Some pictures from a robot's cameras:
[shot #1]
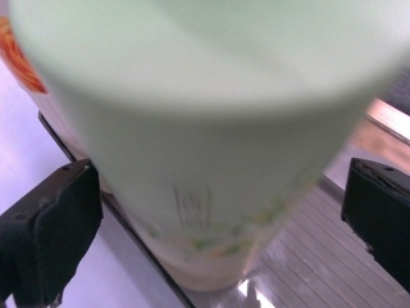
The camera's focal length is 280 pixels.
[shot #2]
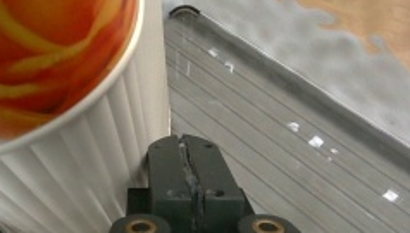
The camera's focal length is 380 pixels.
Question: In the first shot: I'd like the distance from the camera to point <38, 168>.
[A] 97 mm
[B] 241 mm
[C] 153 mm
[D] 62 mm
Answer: [B] 241 mm

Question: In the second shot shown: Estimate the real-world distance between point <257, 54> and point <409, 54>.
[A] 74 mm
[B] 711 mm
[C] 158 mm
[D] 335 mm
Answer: [A] 74 mm

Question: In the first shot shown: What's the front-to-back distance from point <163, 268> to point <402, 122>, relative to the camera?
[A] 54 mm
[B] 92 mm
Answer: [A] 54 mm

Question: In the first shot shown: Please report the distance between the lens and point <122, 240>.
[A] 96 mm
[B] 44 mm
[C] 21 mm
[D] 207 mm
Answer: [D] 207 mm

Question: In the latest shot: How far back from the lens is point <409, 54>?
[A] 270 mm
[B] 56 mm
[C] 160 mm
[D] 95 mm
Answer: [C] 160 mm

